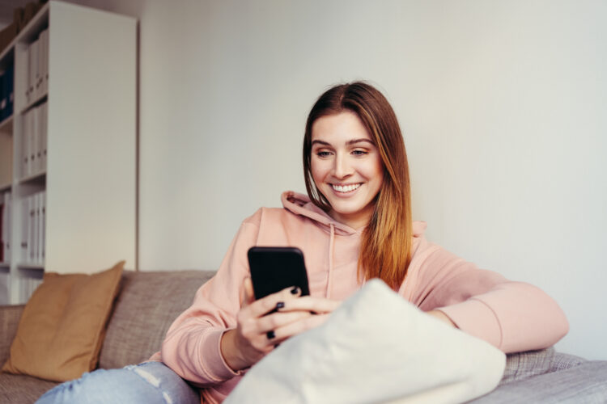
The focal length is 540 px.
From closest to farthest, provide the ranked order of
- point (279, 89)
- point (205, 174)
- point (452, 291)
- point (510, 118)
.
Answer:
point (452, 291)
point (510, 118)
point (279, 89)
point (205, 174)

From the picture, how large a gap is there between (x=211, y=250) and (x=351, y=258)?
3.52 ft

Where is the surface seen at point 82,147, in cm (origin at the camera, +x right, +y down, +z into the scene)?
(-104, -26, 255)

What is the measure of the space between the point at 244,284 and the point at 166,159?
1745 mm

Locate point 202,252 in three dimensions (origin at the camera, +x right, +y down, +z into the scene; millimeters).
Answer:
(-403, 202, 2160)

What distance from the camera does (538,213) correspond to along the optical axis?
43.1 inches

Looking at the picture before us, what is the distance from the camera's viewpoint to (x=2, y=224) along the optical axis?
3.28m

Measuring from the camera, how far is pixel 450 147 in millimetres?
1276

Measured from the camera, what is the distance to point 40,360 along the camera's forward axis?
5.99ft

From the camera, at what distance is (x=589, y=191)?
3.32 ft

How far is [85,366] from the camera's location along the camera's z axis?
183cm

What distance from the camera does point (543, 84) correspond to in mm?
1089

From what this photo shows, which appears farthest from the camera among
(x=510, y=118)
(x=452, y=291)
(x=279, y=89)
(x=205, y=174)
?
(x=205, y=174)

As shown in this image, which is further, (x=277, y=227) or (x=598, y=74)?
(x=277, y=227)

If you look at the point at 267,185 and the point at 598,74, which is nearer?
the point at 598,74

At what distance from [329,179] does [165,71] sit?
5.30ft

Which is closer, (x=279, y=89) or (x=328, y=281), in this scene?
(x=328, y=281)

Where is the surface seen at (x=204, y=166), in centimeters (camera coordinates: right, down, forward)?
(-40, -14, 217)

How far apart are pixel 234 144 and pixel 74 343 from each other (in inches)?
35.0

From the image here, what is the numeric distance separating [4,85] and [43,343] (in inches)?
80.0

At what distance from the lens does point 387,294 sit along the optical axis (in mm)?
488

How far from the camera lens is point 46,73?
8.50 feet

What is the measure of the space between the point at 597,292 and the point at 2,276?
334 cm
